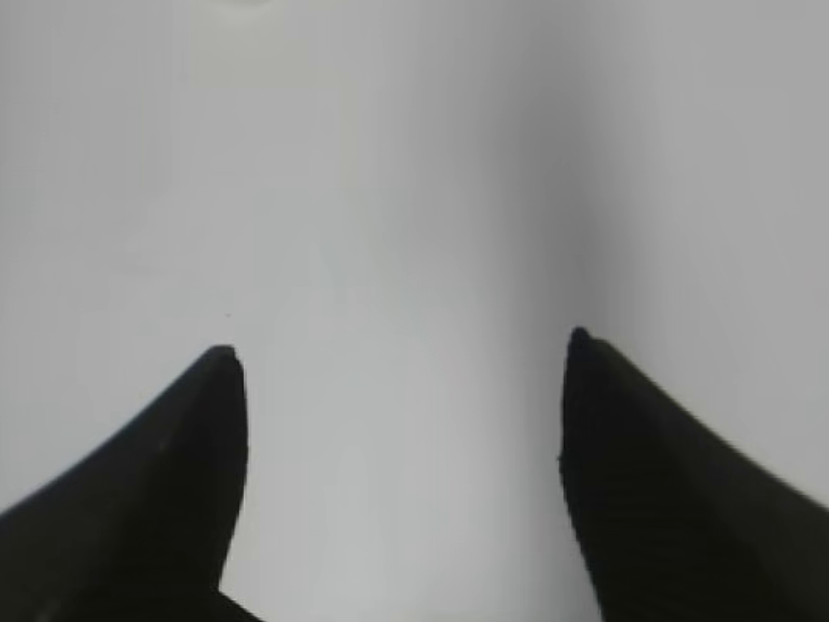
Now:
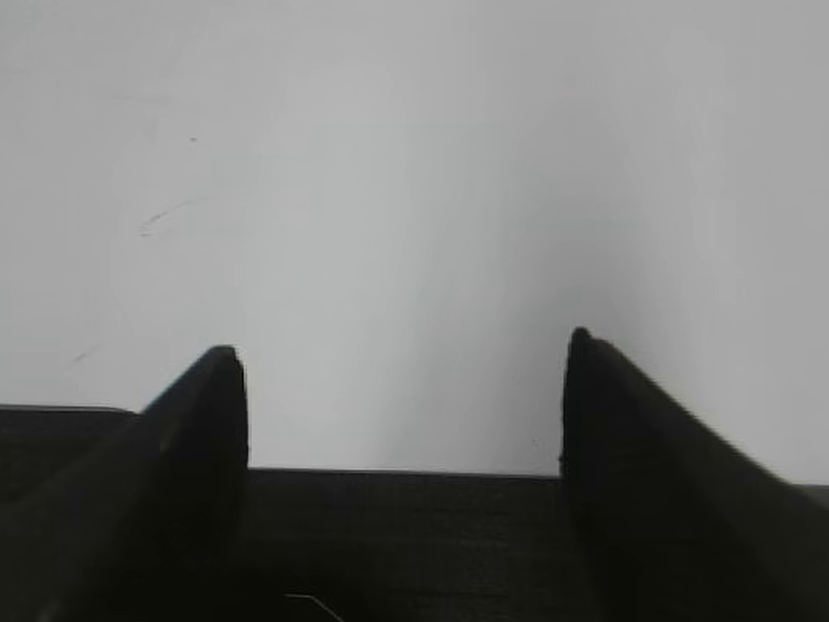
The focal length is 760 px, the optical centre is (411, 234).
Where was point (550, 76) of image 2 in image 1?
[567, 245]
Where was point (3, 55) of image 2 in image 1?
[32, 227]
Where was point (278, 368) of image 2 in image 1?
[328, 547]
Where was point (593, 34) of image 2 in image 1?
[609, 198]
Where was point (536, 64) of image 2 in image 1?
[553, 232]
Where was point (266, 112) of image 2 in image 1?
[296, 287]
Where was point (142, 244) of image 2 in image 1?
hidden
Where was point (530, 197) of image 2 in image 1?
[549, 375]
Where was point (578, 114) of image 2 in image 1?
[594, 286]
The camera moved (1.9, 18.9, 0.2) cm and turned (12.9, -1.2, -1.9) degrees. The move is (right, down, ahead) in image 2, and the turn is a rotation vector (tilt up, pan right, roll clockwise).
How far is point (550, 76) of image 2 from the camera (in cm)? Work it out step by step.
In image 1: (567, 245)
Lens distortion: small
Corrected for the turn = (567, 245) rotated by (-12.9, 1.2, 1.9) degrees = (585, 426)
Shift in y = 426 - 76 = 350 px
Pixels from centre = 426 - 234 = 192 px
Depth = (focal length * move down - pixels from centre * move ahead) / shift = (760 * 18.9 - 192 * 0.2) / 350 = (14364 - 38.4) / 350 = 14325.6 / 350 = 40.9 cm
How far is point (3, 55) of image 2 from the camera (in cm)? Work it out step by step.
In image 1: (32, 227)
Lens distortion: small
Corrected for the turn = (32, 227) rotated by (-12.9, 1.2, 1.9) degrees = (41, 387)
Shift in y = 387 - 55 = 332 px
Pixels from centre = 387 - 234 = 153 px
Depth = (focal length * move down - pixels from centre * move ahead) / shift = (760 * 18.9 - 153 * 0.2) / 332 = (14364 - 30.6) / 332 = 14333.4 / 332 = 43.2 cm
